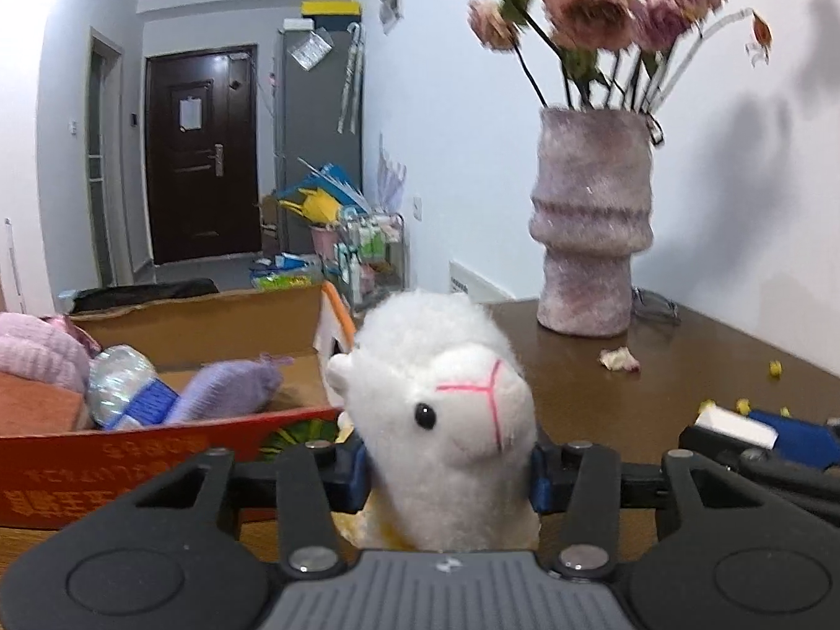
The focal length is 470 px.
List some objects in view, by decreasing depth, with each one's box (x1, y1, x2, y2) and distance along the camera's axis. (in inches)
dark brown door: [146, 47, 261, 264]; 151.4 in
gray refrigerator: [275, 30, 363, 254]; 101.7 in
stone flower vase: [530, 108, 653, 337]; 16.8 in
dried flower petal: [598, 347, 641, 372]; 16.1 in
clear plastic bottle: [86, 345, 177, 429]; 10.0 in
purple plush toy: [165, 357, 286, 424]; 9.1 in

